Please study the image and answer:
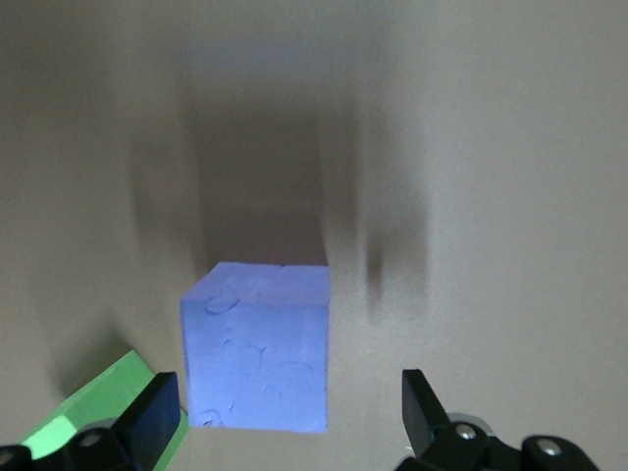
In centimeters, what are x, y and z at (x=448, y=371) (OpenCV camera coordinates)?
(7.5, 7.6, 21.3)

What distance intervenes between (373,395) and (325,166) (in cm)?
13.3

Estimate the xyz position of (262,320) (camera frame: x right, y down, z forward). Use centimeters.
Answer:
(-2.1, 3.3, 14.9)

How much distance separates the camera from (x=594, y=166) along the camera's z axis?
0.613ft

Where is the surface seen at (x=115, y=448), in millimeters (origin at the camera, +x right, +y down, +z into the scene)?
(-53, 56, 99)

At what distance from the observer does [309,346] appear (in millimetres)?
150

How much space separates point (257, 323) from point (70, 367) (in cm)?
15.5

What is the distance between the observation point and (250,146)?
0.20 metres

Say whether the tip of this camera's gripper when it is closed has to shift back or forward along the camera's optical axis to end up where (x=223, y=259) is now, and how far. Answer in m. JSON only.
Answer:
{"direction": "forward", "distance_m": 0.044}

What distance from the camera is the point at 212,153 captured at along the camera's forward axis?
0.20m

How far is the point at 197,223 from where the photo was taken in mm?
205

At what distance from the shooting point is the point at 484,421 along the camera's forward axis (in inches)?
8.55

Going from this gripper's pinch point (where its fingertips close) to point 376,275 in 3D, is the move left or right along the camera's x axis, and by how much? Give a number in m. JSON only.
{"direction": "right", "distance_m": 0.043}

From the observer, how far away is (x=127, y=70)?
0.19 metres

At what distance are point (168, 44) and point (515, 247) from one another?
0.672 ft

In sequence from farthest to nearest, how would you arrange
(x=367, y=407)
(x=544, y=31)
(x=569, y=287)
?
1. (x=367, y=407)
2. (x=569, y=287)
3. (x=544, y=31)

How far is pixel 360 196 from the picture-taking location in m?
0.20

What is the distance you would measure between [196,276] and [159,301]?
0.091 ft

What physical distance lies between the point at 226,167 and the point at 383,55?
96mm

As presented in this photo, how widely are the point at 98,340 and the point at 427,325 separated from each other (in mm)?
191

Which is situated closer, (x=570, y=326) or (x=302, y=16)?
(x=302, y=16)

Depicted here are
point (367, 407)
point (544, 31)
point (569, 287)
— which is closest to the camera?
point (544, 31)

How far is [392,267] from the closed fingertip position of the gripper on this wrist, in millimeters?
78

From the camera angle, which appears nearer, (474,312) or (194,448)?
(474,312)

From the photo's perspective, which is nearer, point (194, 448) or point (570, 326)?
point (570, 326)

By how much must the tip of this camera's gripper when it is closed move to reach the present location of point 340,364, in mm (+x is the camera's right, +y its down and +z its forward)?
(24, 13, 52)

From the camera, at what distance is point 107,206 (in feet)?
0.68
